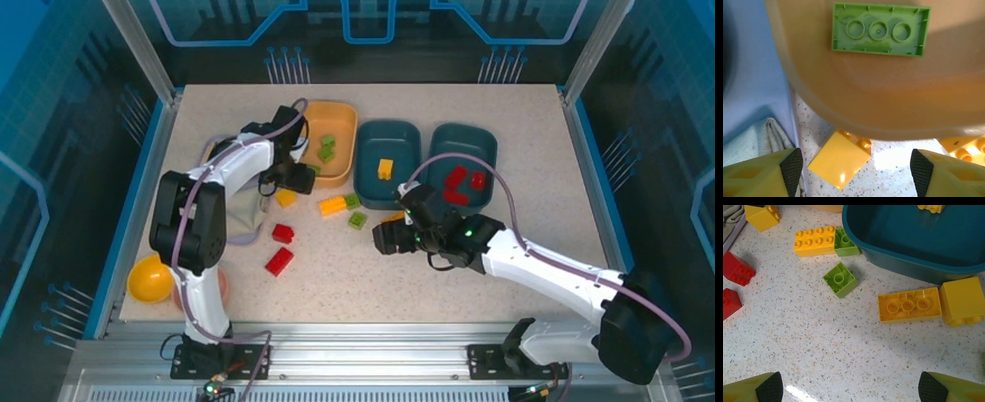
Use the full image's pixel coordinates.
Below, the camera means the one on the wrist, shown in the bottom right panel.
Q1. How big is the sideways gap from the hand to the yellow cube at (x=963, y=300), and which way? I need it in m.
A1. right by 0.109 m

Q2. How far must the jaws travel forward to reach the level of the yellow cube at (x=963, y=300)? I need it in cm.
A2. ~9.2 cm

